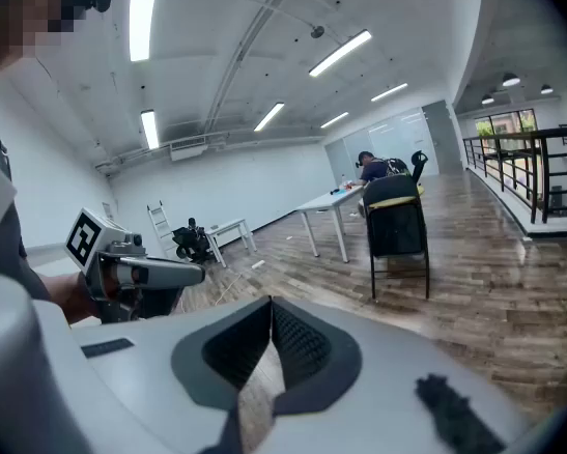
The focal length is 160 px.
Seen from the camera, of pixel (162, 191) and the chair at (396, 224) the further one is pixel (162, 191).
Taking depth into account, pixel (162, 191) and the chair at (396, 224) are 16.1 feet apart.
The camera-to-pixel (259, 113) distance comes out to 13.8 feet.
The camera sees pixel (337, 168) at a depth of 21.3 feet.
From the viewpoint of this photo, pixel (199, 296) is 6.9 feet away.
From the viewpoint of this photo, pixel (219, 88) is 7.4 feet away.
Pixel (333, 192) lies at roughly 6.9 feet from the camera.
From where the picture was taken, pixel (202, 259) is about 11.4 feet away.
